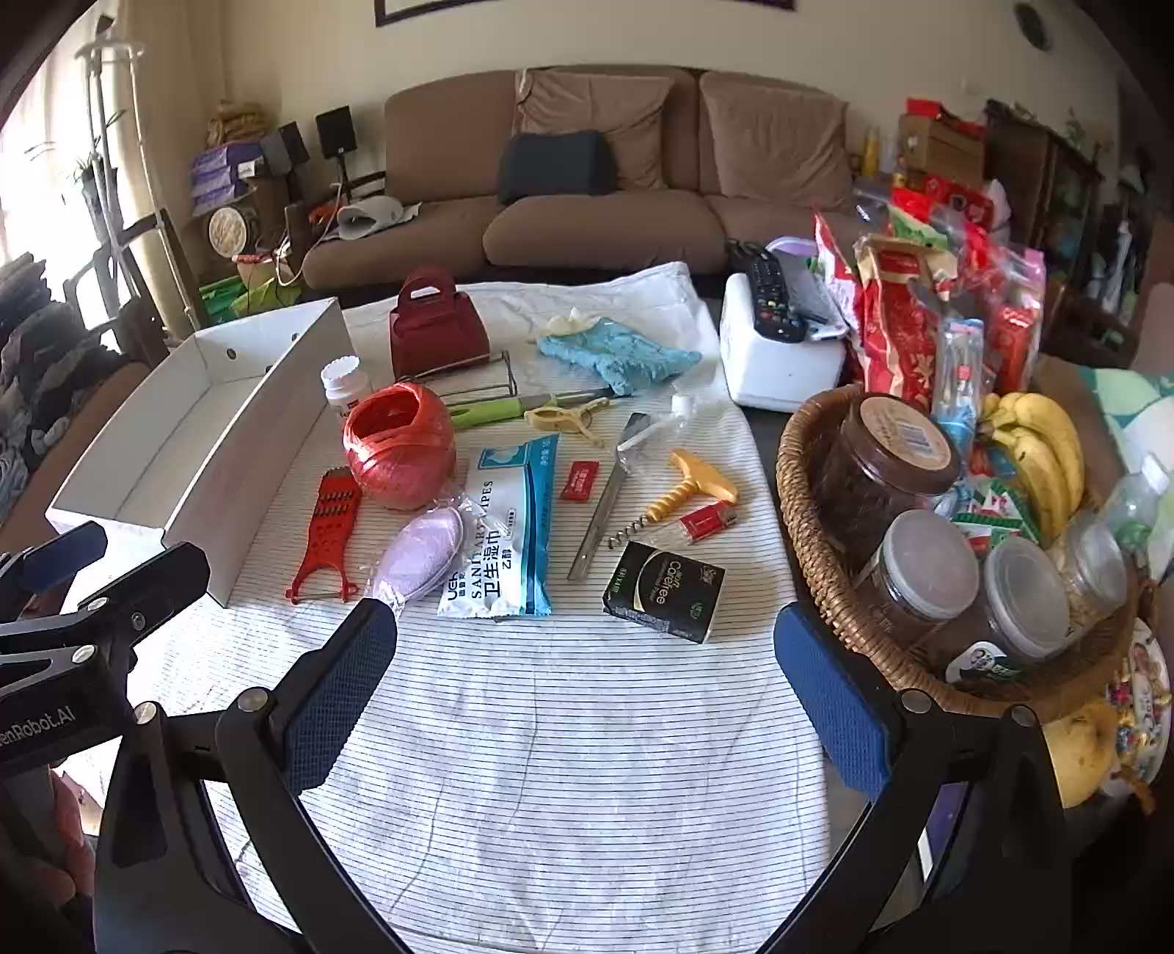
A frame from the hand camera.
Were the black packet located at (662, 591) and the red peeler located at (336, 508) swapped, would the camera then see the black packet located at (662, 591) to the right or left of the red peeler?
left
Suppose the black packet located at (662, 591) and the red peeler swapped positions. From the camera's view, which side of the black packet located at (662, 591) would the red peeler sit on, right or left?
right
